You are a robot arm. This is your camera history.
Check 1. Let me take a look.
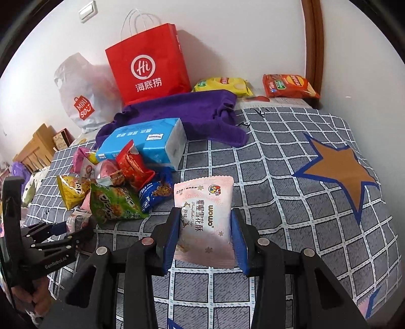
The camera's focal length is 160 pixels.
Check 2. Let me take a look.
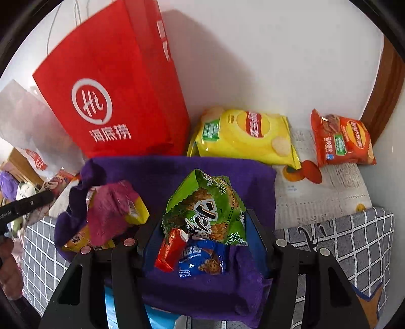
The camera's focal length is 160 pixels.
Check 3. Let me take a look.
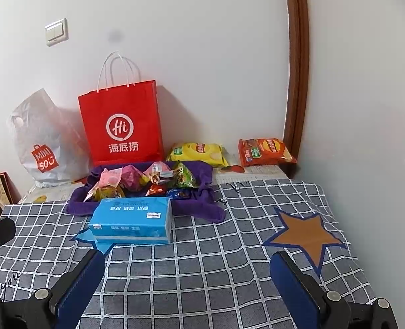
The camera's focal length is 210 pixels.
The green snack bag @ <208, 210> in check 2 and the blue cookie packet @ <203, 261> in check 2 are 10 centimeters apart.
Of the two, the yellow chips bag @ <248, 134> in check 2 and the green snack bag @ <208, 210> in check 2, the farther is the yellow chips bag.
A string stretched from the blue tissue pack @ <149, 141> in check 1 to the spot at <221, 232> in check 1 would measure 17 centimeters.
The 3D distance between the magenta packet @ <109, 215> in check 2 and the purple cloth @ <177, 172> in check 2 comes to 12 centimeters.
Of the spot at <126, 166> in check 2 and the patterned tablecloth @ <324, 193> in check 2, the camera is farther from the spot at <126, 166> in check 2.
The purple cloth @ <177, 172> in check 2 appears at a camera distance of 24 centimeters.
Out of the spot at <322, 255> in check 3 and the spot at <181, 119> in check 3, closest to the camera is the spot at <322, 255> in check 3.
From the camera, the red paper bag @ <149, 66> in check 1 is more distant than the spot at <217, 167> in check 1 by 13 centimeters.
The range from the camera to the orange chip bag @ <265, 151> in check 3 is 67 centimeters.
